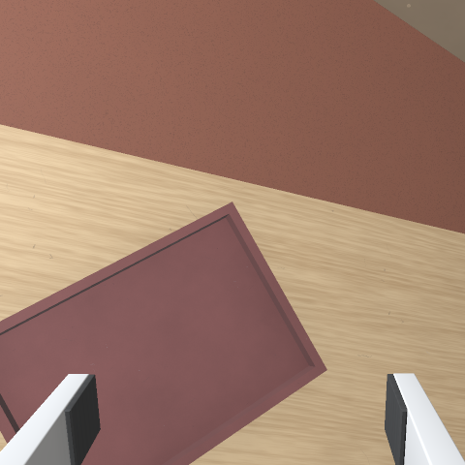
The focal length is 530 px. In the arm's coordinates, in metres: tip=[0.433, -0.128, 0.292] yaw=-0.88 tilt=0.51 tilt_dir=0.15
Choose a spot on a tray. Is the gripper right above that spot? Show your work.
Tray: pixel (156, 347)
Spot straight below the gripper: (159, 353)
Offset right in the image: about -0.003 m
Offset up in the image: about 0.006 m
Image right, in the arm's axes = (cos(yaw), sin(yaw)) = (cos(-0.88), sin(-0.88)) = (0.637, -0.771)
Image up, in the arm's axes = (-sin(yaw), cos(yaw)) = (0.771, 0.637)
Move = offset right * image right + offset up * image up = -0.003 * (0.637, -0.771) + 0.006 * (0.771, 0.637) = (0.003, 0.006) m
Target = tip + move = (0.433, -0.128) + (0.003, 0.006) = (0.436, -0.122) m
Length of the move = sqrt(0.003^2 + 0.006^2) = 0.007 m
Lined up (within 0.02 m)? 0.007 < 0.02, so yes
